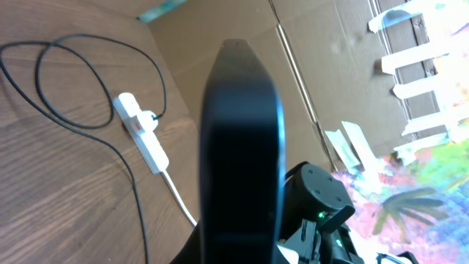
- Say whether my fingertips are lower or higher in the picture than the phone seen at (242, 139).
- lower
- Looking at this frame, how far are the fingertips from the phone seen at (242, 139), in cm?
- 5.7 centimeters
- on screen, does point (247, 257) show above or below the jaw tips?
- below
